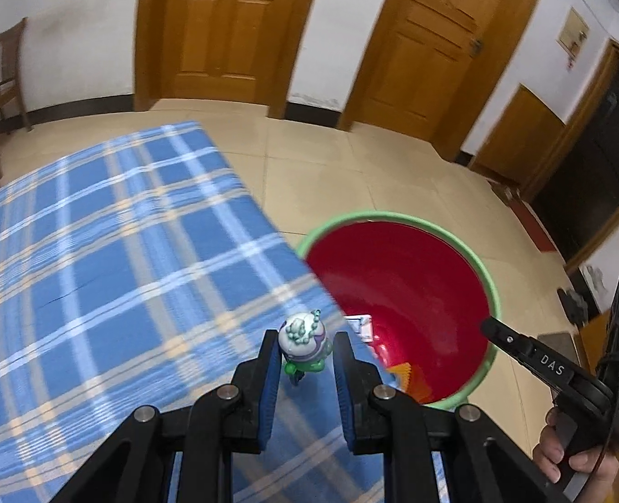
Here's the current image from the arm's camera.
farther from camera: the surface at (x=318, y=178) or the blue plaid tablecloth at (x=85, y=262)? surface at (x=318, y=178)
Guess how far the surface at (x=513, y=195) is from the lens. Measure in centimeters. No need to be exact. 185
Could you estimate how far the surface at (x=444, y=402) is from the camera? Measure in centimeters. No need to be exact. 20
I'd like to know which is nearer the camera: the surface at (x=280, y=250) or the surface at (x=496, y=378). surface at (x=280, y=250)
